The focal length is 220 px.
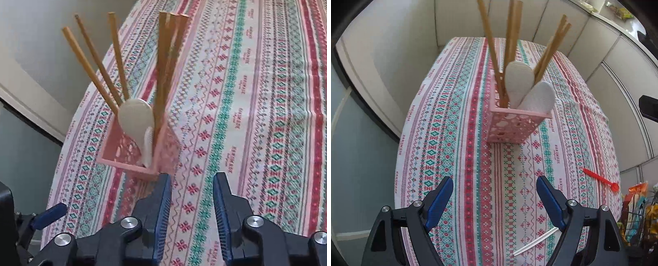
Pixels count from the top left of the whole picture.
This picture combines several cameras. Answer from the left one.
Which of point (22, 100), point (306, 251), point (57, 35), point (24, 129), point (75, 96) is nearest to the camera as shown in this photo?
point (306, 251)

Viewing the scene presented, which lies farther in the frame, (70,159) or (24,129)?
(24,129)

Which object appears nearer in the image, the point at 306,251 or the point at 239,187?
the point at 306,251

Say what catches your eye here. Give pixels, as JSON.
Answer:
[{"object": "pink lattice holder", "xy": [142, 152]}]

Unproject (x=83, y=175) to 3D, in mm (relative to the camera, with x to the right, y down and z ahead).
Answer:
(-146, 76, 381)

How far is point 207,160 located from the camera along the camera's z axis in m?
0.332

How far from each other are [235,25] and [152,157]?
367 millimetres

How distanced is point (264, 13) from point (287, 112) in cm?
27.6

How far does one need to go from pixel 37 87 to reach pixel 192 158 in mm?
374

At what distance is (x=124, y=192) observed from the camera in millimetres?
348

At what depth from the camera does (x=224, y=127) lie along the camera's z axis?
1.127 ft

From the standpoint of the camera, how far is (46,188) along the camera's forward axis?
0.510 metres

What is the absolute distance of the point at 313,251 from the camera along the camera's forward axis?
0.058 meters

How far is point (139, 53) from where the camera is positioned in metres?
0.473

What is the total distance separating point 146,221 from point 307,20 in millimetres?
541

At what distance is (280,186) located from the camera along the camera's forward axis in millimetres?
284

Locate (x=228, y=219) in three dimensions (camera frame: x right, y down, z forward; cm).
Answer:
(2.6, 3.5, 8.3)

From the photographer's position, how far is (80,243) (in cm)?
7.7
